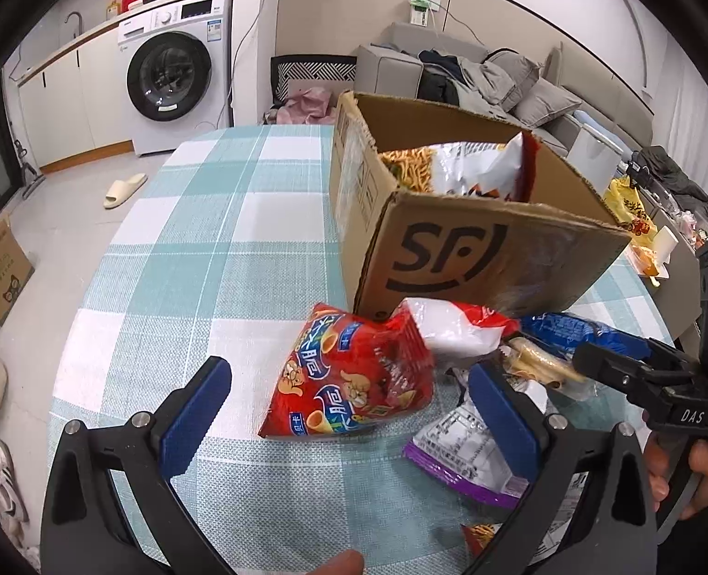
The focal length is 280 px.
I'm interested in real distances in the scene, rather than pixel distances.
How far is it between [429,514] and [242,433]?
0.423 feet

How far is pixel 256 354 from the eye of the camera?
0.189 m

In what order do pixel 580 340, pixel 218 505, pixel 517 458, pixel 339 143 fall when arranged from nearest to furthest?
pixel 517 458 < pixel 218 505 < pixel 580 340 < pixel 339 143

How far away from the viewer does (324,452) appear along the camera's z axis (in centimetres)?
15.4

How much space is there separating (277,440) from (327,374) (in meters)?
0.066

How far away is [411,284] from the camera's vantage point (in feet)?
0.554

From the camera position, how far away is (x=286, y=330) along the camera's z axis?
0.205m

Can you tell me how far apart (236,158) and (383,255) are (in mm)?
330

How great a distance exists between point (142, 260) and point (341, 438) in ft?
0.796

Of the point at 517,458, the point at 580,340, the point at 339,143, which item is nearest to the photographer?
the point at 517,458

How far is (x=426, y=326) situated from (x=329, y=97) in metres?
2.089

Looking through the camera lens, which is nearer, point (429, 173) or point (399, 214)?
point (399, 214)

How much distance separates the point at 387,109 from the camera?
239mm

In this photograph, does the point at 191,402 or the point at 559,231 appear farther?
the point at 559,231

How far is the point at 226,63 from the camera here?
3.625ft

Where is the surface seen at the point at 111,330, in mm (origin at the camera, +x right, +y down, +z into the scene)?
(-203, 38, 173)

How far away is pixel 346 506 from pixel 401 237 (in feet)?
0.516

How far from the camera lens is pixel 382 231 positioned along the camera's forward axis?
13.3cm

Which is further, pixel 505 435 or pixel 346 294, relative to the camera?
pixel 346 294

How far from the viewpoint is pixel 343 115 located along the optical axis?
215 mm

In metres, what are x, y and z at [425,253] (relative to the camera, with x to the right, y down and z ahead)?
(0.037, -0.018, 0.146)

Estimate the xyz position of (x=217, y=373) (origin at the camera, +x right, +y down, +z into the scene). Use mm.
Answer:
(-51, 32, 94)

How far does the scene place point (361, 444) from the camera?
0.159 metres
